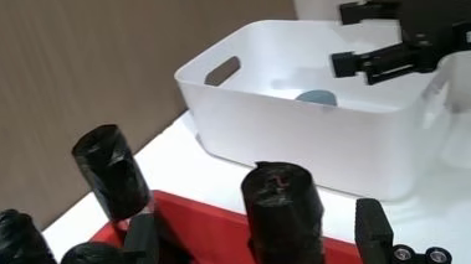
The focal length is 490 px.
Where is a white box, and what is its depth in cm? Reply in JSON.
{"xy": [367, 144], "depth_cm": 46.9}
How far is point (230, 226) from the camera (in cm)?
41.8
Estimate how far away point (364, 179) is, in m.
0.494
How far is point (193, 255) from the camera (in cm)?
44.9
